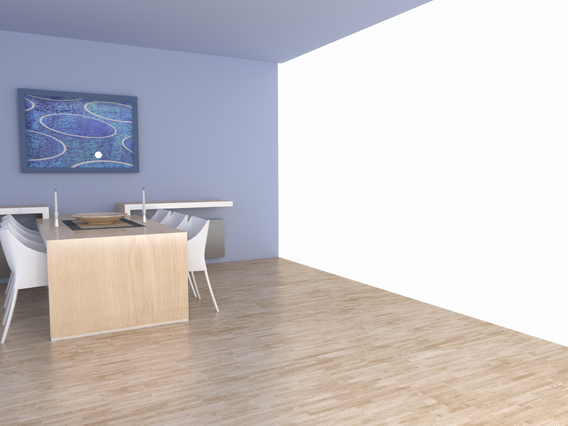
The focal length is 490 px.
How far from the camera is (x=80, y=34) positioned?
5.35 metres

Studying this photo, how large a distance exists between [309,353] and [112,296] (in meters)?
1.54

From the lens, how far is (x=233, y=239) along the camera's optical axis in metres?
6.64

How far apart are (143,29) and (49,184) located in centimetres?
202

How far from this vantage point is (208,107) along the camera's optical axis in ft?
20.8

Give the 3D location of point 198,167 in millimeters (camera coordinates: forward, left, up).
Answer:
(6331, 1103, 589)

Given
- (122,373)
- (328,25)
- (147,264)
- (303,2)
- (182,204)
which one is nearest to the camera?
(122,373)

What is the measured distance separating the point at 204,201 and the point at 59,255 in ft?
8.73

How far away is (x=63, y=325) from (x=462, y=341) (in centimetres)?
282

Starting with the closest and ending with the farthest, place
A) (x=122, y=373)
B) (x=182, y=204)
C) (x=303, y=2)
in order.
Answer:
(x=122, y=373) < (x=303, y=2) < (x=182, y=204)

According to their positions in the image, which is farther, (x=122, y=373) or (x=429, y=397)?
(x=122, y=373)

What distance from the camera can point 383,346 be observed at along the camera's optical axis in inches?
132

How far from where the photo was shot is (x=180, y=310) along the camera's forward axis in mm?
3913

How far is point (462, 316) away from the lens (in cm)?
405

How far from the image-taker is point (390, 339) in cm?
349

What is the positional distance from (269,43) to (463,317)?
3.71 meters

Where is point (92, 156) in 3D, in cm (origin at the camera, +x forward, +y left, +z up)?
(565, 219, 65)

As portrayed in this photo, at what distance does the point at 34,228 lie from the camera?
547cm

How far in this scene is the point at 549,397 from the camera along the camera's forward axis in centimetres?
258

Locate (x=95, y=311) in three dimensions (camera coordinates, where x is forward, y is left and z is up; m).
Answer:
(3.61, 1.38, -0.72)

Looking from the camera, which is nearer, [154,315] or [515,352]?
[515,352]

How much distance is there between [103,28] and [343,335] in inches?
156

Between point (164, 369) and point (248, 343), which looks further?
point (248, 343)
